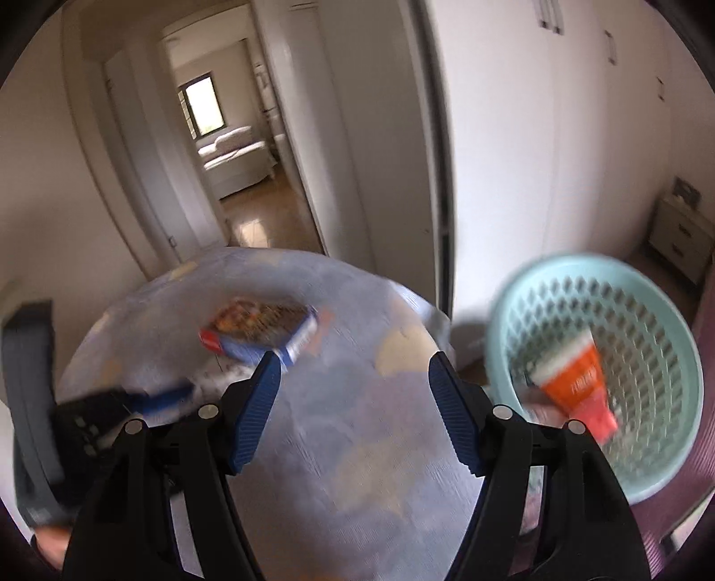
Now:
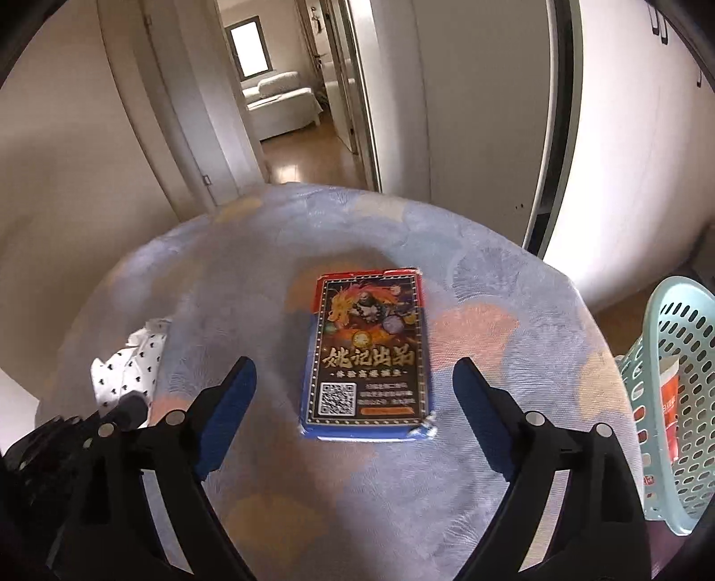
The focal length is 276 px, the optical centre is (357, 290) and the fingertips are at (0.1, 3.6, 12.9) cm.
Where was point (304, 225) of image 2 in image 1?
[221, 277]
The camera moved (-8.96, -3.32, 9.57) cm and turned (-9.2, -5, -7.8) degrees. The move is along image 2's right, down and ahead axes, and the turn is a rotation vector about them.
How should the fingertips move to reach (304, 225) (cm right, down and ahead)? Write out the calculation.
In image 1: (221, 277)
Lens distortion: too large to triangulate
Depth by eye: about 21.7 cm
Right of the camera: about -4.3 cm
Down from the camera: about -5.3 cm
From the fingertips = (right, down, depth) - fingertips = (-4.3, -5.3, 21.7) - (0.1, 3.6, 12.9) = (-4.4, -8.9, 8.8) cm
Is that point where the fingertips would close? no
